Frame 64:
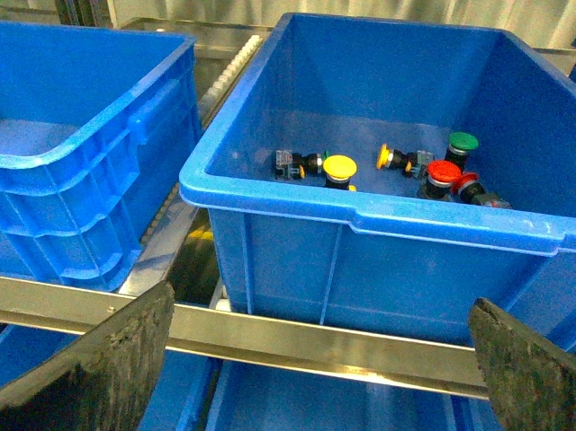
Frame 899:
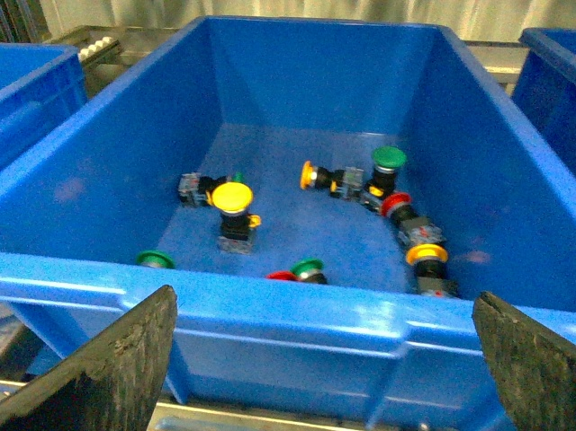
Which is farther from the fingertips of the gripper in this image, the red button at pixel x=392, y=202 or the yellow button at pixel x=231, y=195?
the red button
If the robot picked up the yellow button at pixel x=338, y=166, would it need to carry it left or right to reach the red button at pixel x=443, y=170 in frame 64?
right
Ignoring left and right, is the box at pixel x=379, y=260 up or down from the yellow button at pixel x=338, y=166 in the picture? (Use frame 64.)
down
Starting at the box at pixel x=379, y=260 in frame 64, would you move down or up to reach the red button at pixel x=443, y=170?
up
